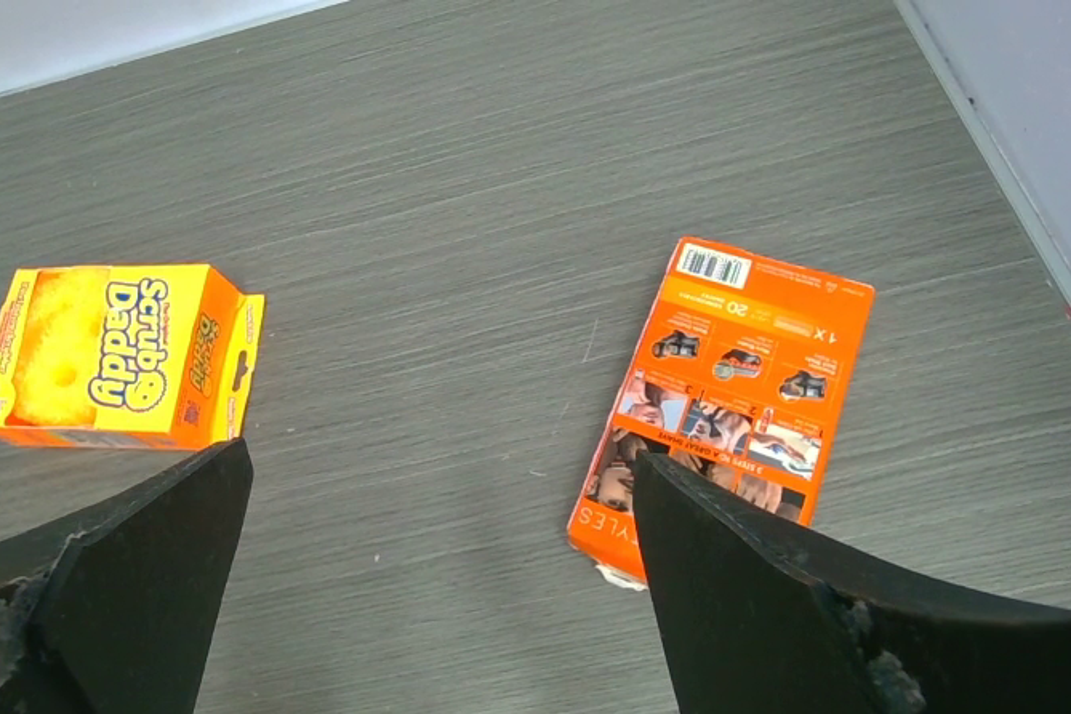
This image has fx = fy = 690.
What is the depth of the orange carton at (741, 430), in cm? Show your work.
Real span: about 10.0 cm
Endpoints: (621, 390), (826, 458)
Span in pixels = sqrt((826 - 621)^2 + (458 - 390)^2) = 216 px
Depth = focal length * real span / span in pixels = 690 * 10.0 / 216 = 31.9 cm
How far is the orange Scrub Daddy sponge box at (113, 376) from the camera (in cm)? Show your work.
Real span: about 10.6 cm
Endpoints: (112, 447), (116, 268)
Span in pixels = sqrt((116 - 112)^2 + (447 - 268)^2) = 179 px
Depth = focal length * real span / span in pixels = 690 * 10.6 / 179 = 40.9 cm
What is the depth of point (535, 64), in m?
0.47
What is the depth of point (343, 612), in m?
0.36
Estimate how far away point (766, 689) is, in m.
0.09
